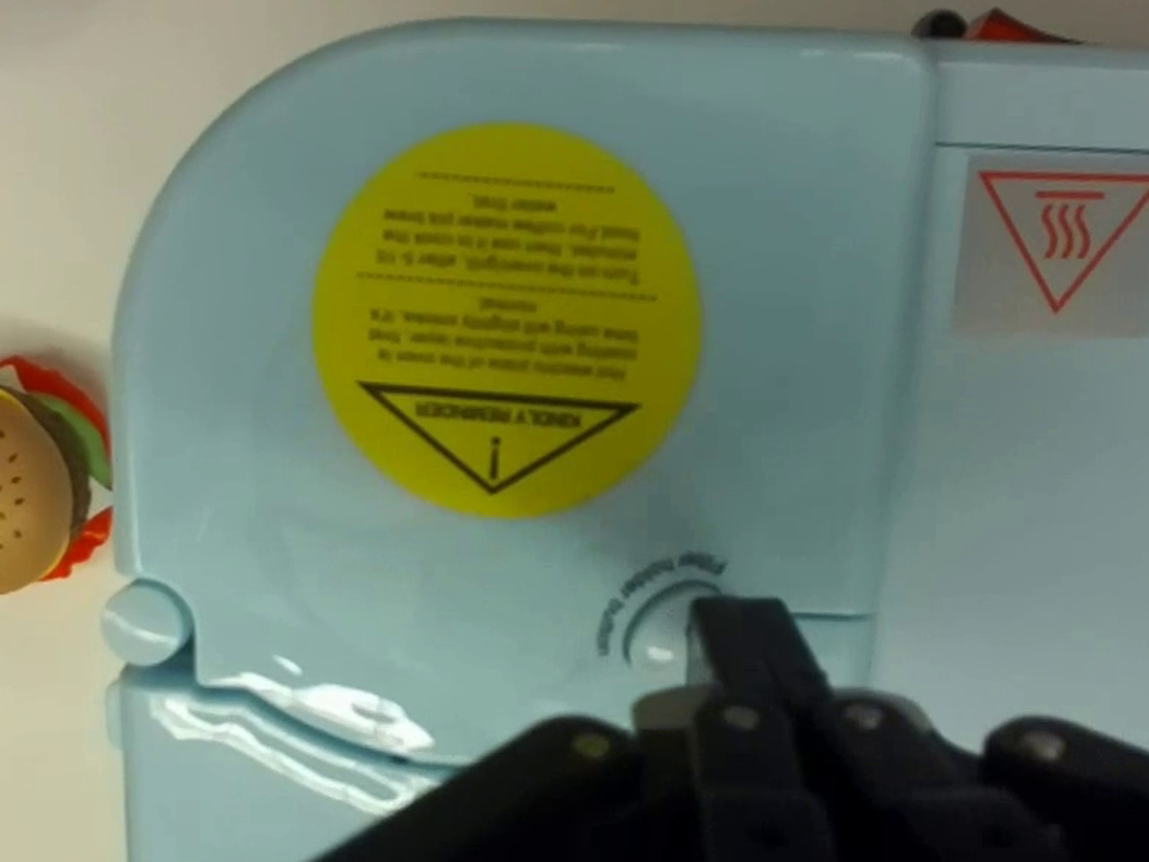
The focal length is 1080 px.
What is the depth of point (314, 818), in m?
0.205
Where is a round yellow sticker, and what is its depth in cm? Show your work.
Pixel: (506, 299)
Opposite edges: (506, 124), (506, 517)
Apparent size = 517 - 124 = 393 px
Actual size: about 6.5 cm
Distance = focal length * actual size / apparent size = 1080 * 6.5 / 393 = 17.9 cm
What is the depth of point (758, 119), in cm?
17.4
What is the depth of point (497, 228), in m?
0.178
